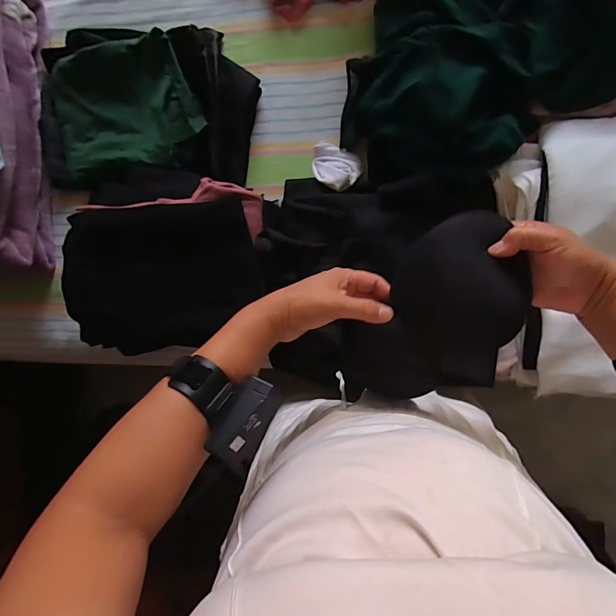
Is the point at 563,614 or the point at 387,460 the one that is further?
the point at 387,460

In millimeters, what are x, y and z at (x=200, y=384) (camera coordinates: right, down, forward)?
(-90, 64, 316)

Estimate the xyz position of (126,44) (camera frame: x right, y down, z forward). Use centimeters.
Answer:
(-29.6, -42.9, 61.2)

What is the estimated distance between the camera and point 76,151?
623 millimetres

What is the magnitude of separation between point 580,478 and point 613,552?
0.244 metres

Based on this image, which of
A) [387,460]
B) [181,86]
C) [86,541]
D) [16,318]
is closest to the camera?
[86,541]

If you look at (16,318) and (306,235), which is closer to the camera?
(306,235)

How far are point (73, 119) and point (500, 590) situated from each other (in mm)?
821

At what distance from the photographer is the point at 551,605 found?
0.598 feet

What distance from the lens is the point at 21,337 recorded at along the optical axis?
0.944 metres

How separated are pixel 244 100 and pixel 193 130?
97mm

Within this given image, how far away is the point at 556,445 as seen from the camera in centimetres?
132.1

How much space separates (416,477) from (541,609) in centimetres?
9.7

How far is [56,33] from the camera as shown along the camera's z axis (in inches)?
26.59

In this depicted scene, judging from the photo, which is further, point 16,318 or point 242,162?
point 16,318

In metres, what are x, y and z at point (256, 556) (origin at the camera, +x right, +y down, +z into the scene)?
(-0.036, 0.177, 0.268)

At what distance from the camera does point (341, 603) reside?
0.197m

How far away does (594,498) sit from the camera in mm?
1263

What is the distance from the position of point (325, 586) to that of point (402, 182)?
49.8 cm

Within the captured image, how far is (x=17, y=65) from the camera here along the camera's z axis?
620 millimetres

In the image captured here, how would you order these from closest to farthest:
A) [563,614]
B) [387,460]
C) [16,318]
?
[563,614]
[387,460]
[16,318]

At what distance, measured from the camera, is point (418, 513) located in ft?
0.797

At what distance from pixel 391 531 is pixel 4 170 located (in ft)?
2.308
